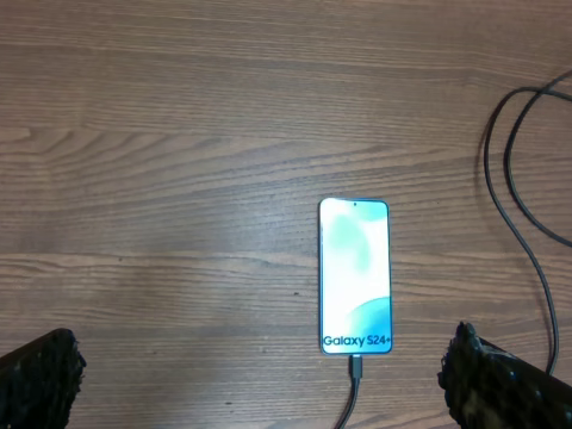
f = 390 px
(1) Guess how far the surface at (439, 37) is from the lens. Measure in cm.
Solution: 47.6
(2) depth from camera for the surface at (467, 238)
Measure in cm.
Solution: 44.4
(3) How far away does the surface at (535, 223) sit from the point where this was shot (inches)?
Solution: 18.2
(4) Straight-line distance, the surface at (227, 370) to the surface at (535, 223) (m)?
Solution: 0.388
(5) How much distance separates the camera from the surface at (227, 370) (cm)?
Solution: 37.5
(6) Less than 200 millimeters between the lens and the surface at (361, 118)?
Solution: no
